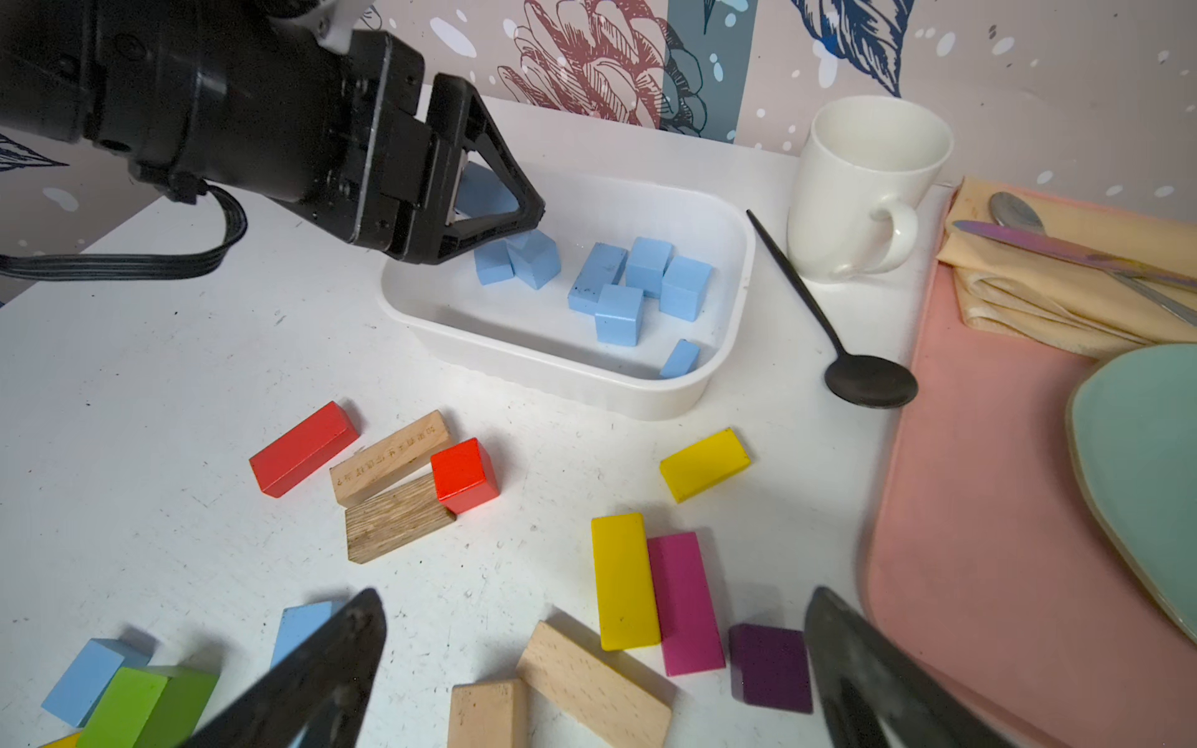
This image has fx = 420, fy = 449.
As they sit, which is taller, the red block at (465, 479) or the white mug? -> white mug
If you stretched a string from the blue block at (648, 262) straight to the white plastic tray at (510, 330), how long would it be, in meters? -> 0.119
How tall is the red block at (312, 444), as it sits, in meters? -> 0.015
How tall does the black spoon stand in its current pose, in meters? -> 0.024
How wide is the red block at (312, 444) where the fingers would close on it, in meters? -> 0.032
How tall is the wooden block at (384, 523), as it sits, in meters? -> 0.015
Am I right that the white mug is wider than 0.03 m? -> Yep.
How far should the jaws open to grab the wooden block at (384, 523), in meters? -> 0.032
